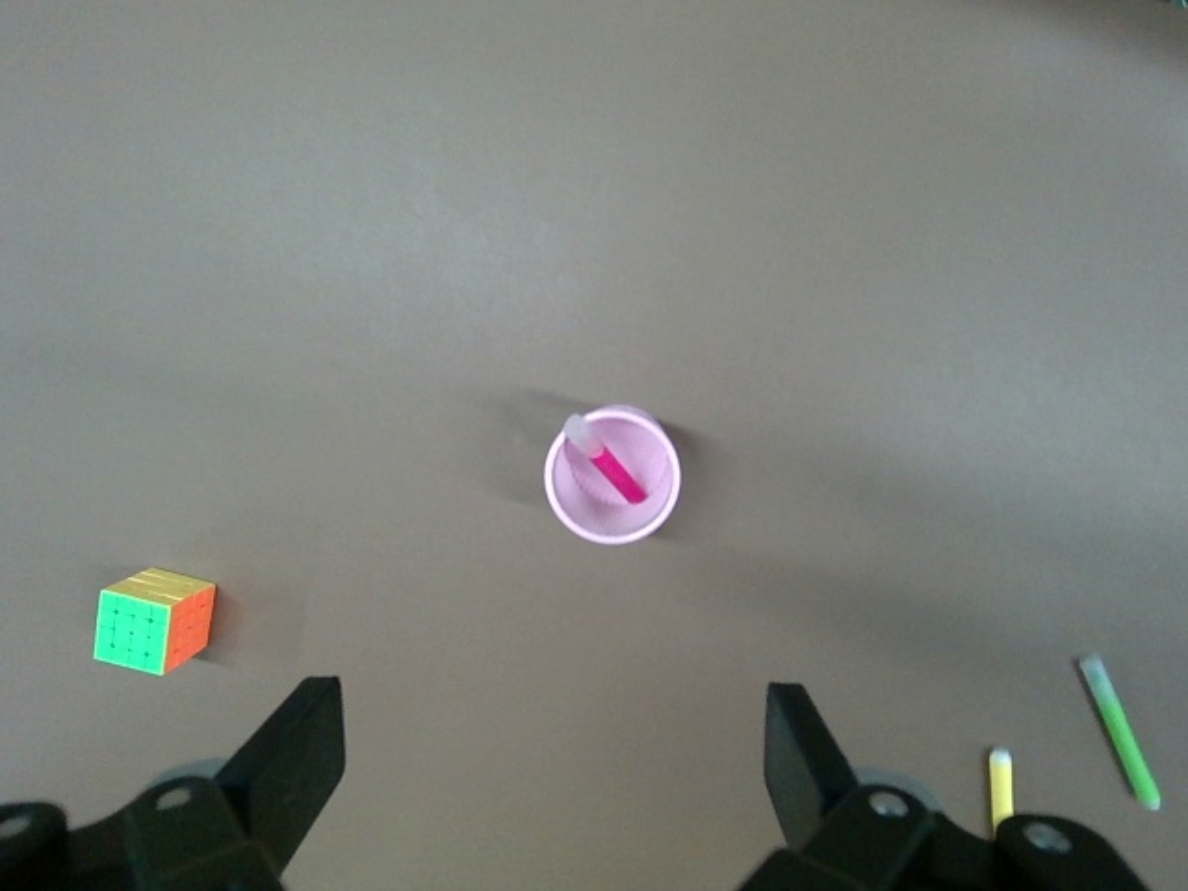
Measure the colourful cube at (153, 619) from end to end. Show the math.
Actual size ~ 8.3 cm
Endpoints: (146, 672), (161, 571)
Size in the image = sqrt((161 - 146)**2 + (672 - 571)**2) = 102 px
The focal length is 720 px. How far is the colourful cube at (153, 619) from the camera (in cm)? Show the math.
Depth = focal length * actual size / size in the image = 720 * 8.3 / 102 = 58.6 cm
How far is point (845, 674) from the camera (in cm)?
58.2
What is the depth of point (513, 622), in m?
0.596
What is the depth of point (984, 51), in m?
0.506
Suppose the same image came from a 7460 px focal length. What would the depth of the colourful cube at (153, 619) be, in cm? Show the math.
Depth = focal length * actual size / size in the image = 7460 * 8.3 / 102 = 607.0 cm
